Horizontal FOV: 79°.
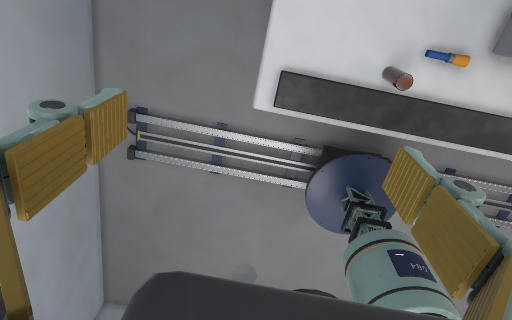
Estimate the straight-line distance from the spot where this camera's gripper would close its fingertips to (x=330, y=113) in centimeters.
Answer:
58.8

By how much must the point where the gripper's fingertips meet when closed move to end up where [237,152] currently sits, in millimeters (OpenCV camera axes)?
(-109, -30, 1571)

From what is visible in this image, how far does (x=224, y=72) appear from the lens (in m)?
1.604

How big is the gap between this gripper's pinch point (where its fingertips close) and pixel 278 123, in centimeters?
152.7

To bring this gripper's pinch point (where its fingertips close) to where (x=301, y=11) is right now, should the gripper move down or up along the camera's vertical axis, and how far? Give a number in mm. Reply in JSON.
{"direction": "up", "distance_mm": 310}

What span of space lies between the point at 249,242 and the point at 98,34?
1506mm

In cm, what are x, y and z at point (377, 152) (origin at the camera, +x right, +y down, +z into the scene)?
(69.3, -4.3, 176.7)

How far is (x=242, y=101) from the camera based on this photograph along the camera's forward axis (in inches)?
65.69

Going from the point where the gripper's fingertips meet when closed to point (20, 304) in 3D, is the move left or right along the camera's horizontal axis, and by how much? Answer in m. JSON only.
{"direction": "left", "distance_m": 0.053}

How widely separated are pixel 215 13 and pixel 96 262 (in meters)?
1.804

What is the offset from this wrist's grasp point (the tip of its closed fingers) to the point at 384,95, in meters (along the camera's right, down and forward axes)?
(0.300, -0.139, 0.526)

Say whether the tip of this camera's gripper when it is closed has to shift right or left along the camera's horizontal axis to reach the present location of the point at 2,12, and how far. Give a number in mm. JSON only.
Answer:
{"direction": "left", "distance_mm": 824}

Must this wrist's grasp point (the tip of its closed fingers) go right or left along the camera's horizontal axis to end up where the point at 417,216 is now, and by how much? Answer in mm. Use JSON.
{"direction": "right", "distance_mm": 89}

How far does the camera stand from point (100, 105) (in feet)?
0.543

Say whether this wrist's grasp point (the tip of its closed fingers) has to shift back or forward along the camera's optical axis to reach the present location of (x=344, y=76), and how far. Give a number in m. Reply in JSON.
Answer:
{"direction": "forward", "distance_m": 0.525}

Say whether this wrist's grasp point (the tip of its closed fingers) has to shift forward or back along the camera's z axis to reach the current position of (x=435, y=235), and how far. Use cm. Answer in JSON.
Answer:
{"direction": "back", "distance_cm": 5.4}

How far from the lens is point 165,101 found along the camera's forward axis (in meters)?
1.687

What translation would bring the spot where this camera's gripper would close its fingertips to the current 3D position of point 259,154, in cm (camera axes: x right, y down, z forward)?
(1.7, -1.9, 157.2)

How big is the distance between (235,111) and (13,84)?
957 millimetres

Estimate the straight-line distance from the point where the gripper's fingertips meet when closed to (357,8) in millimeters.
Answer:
597
